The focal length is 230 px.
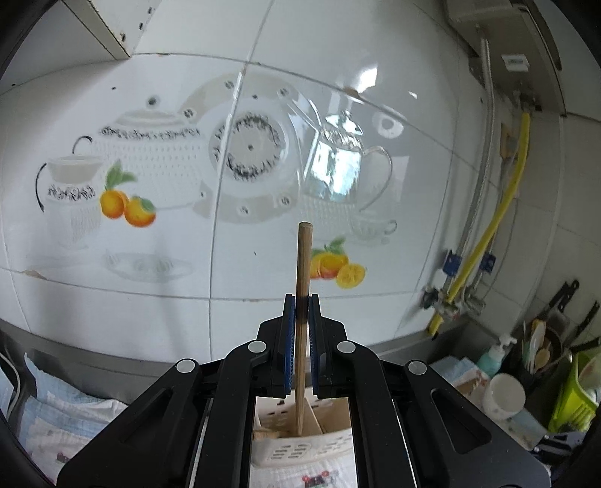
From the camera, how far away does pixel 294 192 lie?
23.3cm

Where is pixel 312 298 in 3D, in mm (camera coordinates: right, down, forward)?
(5, 29, 116)

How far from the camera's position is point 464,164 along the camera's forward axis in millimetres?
325

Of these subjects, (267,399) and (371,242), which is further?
(371,242)

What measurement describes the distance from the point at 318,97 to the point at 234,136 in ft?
0.317

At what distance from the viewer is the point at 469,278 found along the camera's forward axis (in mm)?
416

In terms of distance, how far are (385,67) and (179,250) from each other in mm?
322

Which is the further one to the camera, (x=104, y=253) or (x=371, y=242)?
(x=371, y=242)

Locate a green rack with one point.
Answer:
(574, 393)

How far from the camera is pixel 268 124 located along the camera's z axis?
200 millimetres

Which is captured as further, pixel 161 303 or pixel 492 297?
pixel 492 297

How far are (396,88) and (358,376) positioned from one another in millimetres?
310

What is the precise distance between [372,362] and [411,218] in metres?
0.283

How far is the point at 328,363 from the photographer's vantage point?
0.075 metres

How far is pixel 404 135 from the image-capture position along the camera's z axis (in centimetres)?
25.9

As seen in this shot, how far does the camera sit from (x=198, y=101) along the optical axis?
16.7 centimetres

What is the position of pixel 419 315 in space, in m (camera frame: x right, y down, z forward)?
(0.234, 0.147, 0.409)

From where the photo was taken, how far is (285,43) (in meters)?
0.171

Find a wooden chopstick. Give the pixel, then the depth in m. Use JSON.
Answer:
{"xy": [302, 262], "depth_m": 0.112}
